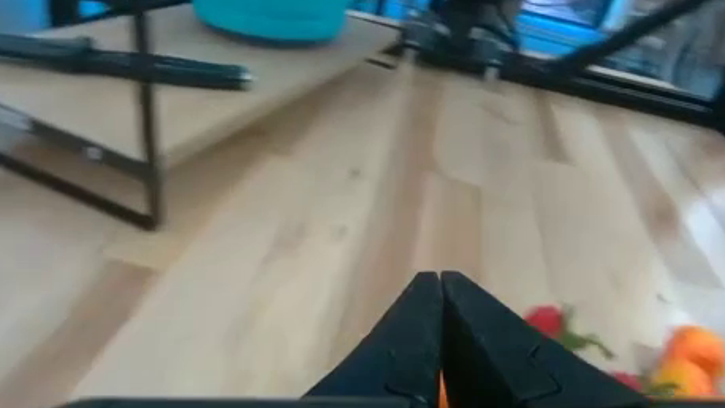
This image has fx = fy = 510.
Is the raised wooden board at (231, 100) in excess of 10 cm from the lens? Yes or no? Answer: yes
I'd like to know the distance between the point at (353, 87) and the raised wooden board at (231, 100). (Unit: centimeters) Answer: 20.7 cm
I'm trying to tell which is farther from the camera, the point at (130, 128) or the point at (353, 87). Answer: the point at (353, 87)
Does the gap between the lens and the point at (444, 81) exceed 100 cm? Yes or no? Answer: no
The point at (444, 81) to the point at (37, 52), how far, in centimeters? Answer: 41.1 cm
Find which of the point at (136, 380) and the point at (542, 149) lies farther from the camera. Answer: the point at (542, 149)
